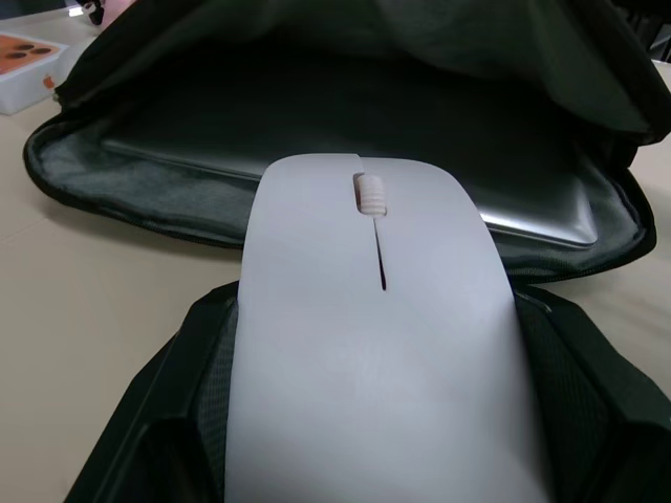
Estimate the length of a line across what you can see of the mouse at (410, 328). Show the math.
True size ≈ 5.2 cm
Edges: (237, 328), (519, 328)
Apparent size = 519 − 237 = 282 px
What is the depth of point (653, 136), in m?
0.197
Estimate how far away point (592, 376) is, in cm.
5.8
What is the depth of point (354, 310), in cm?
7.4
